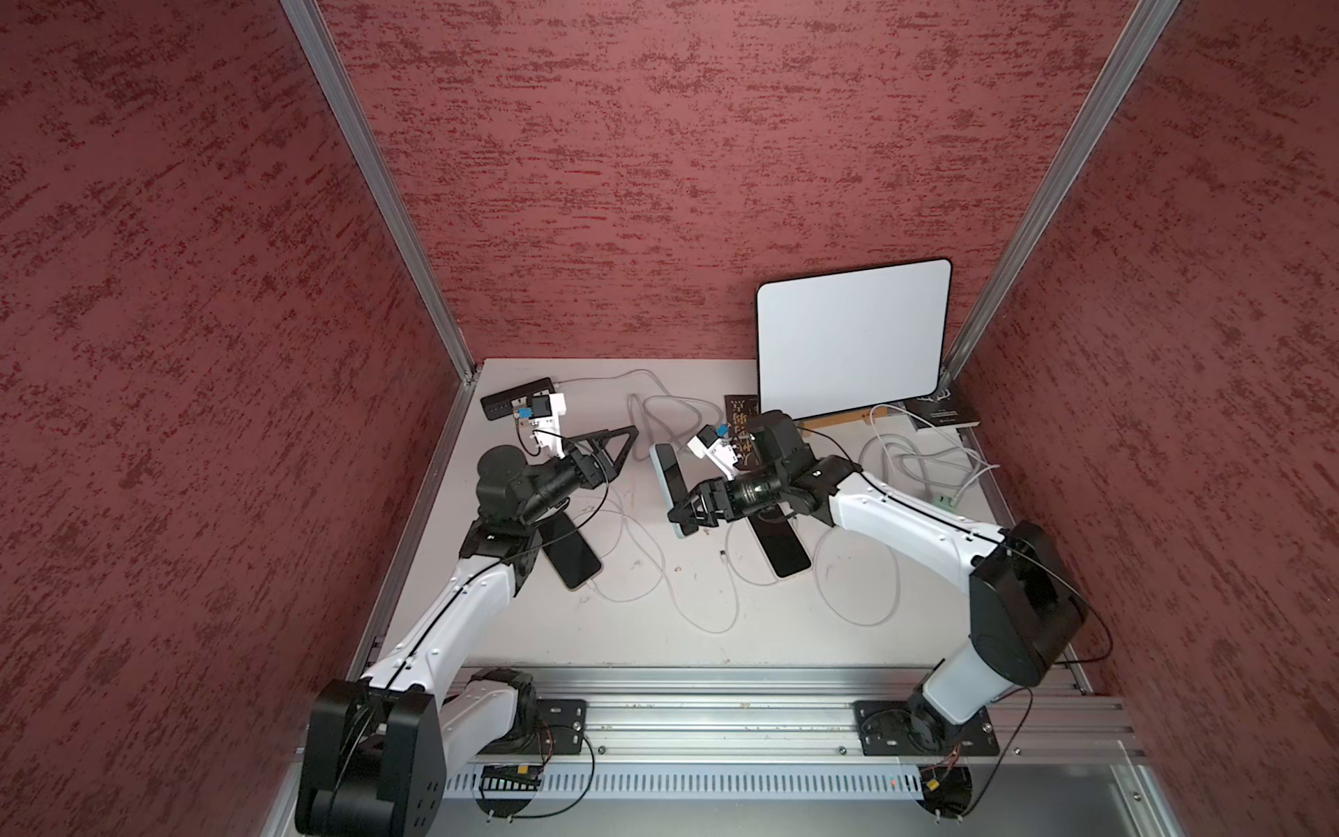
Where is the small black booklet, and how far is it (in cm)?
(948, 408), 115.1 cm
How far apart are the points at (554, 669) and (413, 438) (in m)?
0.551
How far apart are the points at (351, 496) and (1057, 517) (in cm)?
123.8
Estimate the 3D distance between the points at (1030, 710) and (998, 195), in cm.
86.2
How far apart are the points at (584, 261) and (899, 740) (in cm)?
99.8
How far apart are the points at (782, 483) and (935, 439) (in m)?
0.608
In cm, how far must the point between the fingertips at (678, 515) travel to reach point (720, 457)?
11.3
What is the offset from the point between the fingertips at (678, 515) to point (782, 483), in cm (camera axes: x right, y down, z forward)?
14.0, -6.4, -10.7
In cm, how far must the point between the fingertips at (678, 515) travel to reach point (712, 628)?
22.1
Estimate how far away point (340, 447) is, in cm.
82.1
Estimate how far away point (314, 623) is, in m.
0.761
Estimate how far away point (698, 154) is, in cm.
87.3
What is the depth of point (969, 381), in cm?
120.6
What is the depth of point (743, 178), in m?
0.902
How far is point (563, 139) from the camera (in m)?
0.854
